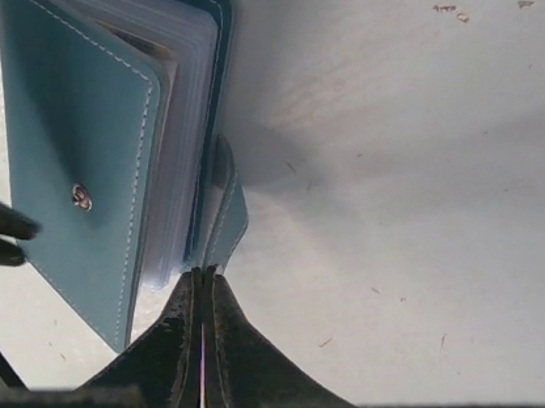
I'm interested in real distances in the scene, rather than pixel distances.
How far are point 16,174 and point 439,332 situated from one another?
0.14 m

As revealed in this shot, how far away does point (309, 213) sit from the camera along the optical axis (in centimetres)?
18.0

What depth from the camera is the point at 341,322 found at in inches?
7.78

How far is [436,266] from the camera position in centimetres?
17.2

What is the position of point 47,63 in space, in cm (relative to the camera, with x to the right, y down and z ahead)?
(-5.8, -3.7, 14.2)

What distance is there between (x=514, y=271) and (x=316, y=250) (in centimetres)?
5.7

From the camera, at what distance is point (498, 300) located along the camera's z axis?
0.557ft

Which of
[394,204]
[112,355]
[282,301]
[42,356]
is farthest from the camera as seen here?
[42,356]

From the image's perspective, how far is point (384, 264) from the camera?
179 mm

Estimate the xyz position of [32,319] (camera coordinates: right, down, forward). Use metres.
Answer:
(-0.124, 0.060, 0.279)

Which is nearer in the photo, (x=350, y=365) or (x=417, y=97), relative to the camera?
(x=417, y=97)

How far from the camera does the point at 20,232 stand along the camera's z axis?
0.482 feet

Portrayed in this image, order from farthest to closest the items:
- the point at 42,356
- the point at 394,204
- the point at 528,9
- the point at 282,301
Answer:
the point at 42,356
the point at 282,301
the point at 394,204
the point at 528,9

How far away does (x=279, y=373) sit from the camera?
8.2 centimetres

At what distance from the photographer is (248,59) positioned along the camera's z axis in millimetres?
160

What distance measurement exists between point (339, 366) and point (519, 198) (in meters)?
0.09

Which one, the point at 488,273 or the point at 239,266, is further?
the point at 239,266

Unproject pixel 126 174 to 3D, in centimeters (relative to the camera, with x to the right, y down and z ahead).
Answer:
(-3.7, -0.7, 14.0)

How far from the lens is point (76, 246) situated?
16.7cm

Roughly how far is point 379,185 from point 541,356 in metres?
0.07

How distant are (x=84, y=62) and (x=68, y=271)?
2.92 inches

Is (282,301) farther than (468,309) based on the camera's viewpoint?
Yes

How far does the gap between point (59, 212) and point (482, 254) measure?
12.4 centimetres
